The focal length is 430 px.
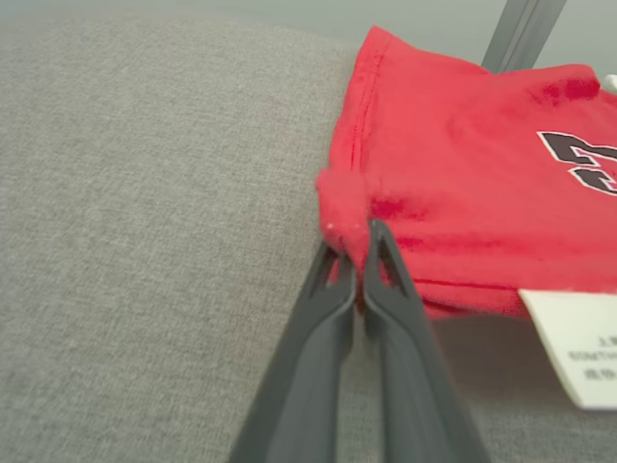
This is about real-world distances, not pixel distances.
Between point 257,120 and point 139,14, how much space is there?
18.8 centimetres

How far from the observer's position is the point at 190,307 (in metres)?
0.170

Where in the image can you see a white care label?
(613, 347)

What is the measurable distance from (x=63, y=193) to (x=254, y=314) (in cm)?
10.8

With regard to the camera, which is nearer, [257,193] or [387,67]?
[257,193]

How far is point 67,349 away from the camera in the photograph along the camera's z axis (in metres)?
0.157

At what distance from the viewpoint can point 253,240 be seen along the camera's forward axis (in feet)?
0.634

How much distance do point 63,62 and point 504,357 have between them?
12.14 inches

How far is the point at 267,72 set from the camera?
0.975 ft

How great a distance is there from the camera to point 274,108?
264 millimetres

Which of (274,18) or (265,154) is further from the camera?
(274,18)

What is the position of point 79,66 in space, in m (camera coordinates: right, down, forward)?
(-0.146, -0.106, 0.281)

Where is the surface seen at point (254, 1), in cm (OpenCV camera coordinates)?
(-8.1, -35.2, 64.8)

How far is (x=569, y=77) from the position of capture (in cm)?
32.2

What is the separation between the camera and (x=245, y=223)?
199mm

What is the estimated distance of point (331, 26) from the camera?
65.2 cm

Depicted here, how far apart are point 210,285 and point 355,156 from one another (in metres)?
0.092

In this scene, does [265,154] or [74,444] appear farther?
[265,154]
